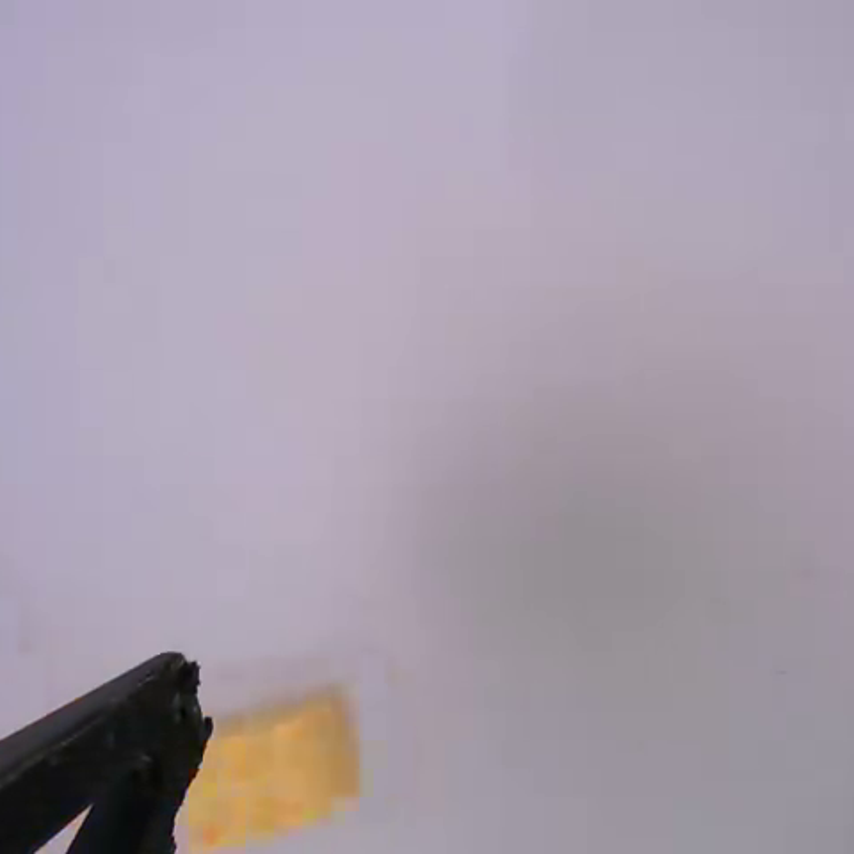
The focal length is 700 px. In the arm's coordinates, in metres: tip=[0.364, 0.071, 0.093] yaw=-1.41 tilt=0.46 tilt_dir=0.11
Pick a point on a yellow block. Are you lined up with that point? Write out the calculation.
Yellow block: pixel (273, 771)
Where the gripper would land: (528, 549)
Gap right in the image ≈ -0.082 m
Gap up in the image ≈ -0.071 m
Image right, in the arm's axes = (cos(yaw), sin(yaw)) = (cos(-1.41), sin(-1.41)) = (0.160, -0.987)
Image up, in the arm's axes = (-sin(yaw), cos(yaw)) = (0.987, 0.160)
Move = gap right × image right + gap up × image up = -0.082 × (0.160, -0.987) + (-0.071) × (0.987, 0.160) = (-0.083, 0.070) m
Target = tip + move = (0.364, 0.071) + (-0.083, 0.070) = (0.281, 0.141) m
Length of the move = √((-0.083)² + 0.070²) = 0.109 m
Lined up (within 0.02 m)? 0.109 ≥ 0.02, so no
